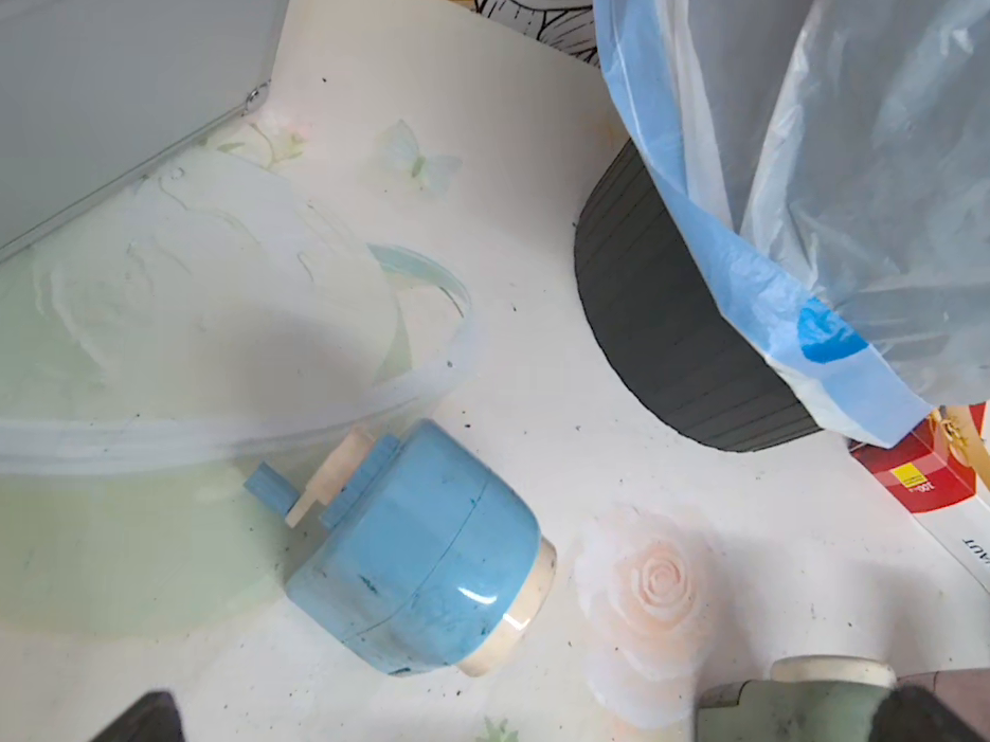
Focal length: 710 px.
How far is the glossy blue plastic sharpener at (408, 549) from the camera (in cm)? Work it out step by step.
Real span ~ 7.9 cm
Endpoints: (318, 472), (517, 642)
Span in pixels = sqrt((517 - 318)**2 + (642 - 472)**2) = 262 px
Depth = focal length * real span / span in pixels = 710 * 7.9 / 262 = 21.4 cm
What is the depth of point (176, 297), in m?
0.293
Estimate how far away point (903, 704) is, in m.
0.092
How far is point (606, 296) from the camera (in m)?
0.378
